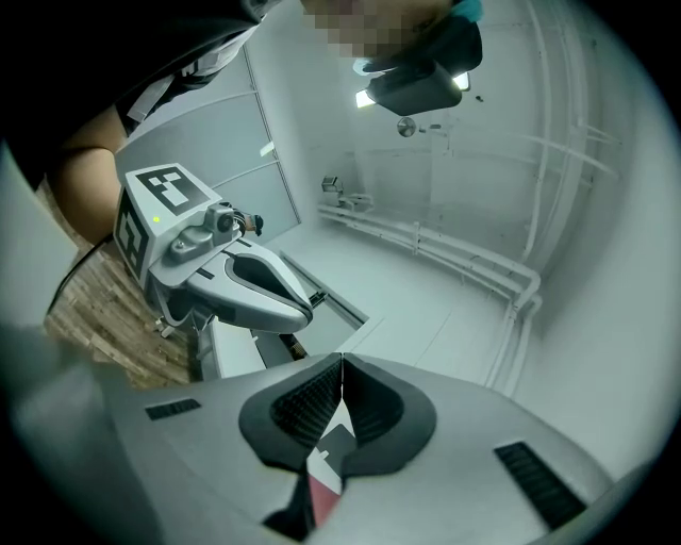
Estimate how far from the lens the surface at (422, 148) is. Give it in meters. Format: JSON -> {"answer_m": 1.695}
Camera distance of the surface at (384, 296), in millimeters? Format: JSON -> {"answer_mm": 1678}
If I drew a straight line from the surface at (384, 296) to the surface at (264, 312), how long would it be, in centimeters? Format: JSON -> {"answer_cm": 165.1}
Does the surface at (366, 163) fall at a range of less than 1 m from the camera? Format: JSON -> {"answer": false}
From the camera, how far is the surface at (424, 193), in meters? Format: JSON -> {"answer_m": 2.055}
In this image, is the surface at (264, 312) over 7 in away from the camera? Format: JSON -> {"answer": false}
